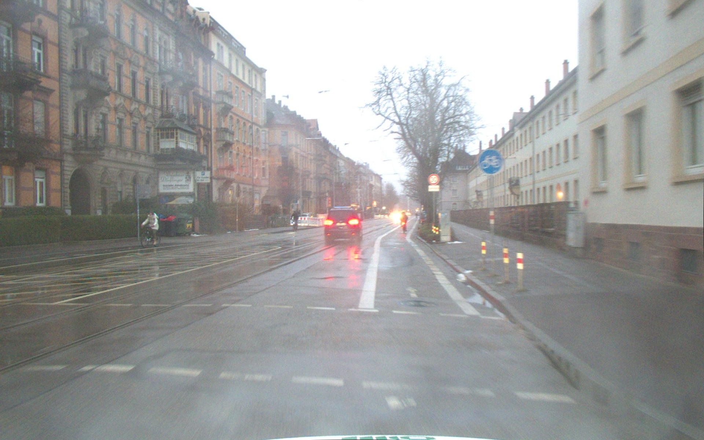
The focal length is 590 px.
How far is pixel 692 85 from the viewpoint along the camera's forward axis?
10765 mm

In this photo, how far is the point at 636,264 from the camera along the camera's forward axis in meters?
13.3

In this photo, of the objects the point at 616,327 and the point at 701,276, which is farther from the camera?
the point at 701,276

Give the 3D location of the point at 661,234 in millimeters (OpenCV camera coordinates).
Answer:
(6100, 343, 11880)

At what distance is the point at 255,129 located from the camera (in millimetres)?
76024

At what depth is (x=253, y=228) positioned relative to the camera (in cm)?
5320

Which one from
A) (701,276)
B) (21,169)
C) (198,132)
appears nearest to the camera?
(701,276)

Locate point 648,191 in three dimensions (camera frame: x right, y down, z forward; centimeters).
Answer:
(621, -50, 1263)

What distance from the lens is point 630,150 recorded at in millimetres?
13775

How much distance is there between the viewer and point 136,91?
148ft

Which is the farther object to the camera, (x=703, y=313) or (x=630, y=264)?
(x=630, y=264)

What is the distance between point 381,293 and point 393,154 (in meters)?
22.7

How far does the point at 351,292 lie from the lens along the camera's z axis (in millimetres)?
11687

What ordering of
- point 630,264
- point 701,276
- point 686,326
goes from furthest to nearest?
point 630,264, point 701,276, point 686,326

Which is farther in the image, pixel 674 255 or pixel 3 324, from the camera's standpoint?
pixel 674 255

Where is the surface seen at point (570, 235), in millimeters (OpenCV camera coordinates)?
(6379, 554, 17721)

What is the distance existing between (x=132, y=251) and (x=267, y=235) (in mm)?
36198

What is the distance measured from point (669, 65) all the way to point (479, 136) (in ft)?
14.0

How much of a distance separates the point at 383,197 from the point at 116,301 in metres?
24.0

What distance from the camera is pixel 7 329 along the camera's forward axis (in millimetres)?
8261

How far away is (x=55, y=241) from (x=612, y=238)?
2283 centimetres

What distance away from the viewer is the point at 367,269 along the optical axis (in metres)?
15.9

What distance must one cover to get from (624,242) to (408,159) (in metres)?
20.3
